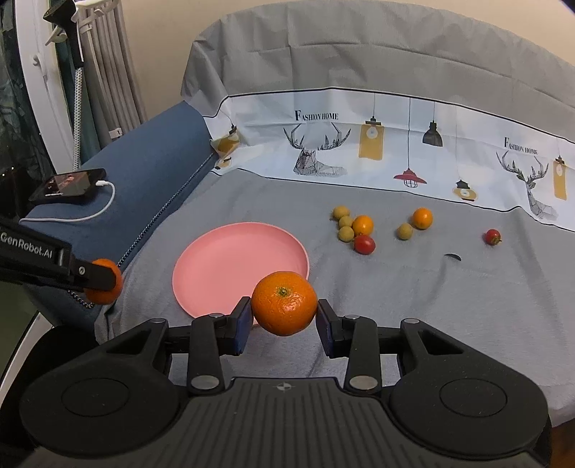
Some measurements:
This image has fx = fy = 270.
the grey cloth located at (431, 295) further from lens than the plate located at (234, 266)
no
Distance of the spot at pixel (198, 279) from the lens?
roughly 385mm
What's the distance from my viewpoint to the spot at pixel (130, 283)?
roughly 357mm
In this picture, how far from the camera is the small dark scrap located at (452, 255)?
roughly 391mm
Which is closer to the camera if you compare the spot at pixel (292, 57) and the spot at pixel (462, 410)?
the spot at pixel (462, 410)
